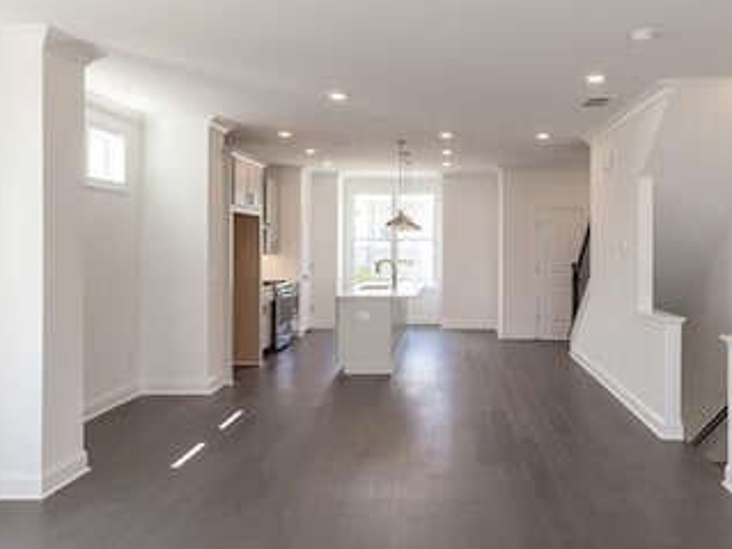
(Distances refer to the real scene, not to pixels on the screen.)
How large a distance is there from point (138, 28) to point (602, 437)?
13.8ft

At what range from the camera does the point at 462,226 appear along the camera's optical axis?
10.8 meters

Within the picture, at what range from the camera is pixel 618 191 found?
6.03 meters

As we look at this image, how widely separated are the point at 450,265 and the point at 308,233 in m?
2.47

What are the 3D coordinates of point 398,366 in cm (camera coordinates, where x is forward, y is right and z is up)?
(789, 44, -110)

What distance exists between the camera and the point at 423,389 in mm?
6637

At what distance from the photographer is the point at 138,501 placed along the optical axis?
403cm

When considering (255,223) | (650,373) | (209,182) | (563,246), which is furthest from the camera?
(563,246)

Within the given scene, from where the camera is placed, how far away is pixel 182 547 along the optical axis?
11.2ft

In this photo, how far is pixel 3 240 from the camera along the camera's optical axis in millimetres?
4054

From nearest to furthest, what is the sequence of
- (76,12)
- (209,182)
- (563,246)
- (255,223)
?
1. (76,12)
2. (209,182)
3. (255,223)
4. (563,246)

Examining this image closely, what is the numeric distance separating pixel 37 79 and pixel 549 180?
756cm

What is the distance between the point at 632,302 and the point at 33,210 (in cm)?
467

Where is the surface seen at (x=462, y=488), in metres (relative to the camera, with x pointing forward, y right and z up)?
(3.95, 0.61, -1.29)

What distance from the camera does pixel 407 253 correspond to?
11.9m

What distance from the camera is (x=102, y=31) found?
12.7 ft

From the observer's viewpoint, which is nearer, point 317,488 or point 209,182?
point 317,488

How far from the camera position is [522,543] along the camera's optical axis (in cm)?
320

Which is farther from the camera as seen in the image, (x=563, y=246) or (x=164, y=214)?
(x=563, y=246)

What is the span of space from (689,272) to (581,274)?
3134mm

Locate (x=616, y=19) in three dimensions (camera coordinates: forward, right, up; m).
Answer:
(3.23, 1.36, 1.39)

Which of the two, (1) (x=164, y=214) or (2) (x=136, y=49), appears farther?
(1) (x=164, y=214)

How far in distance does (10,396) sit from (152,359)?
8.02 ft
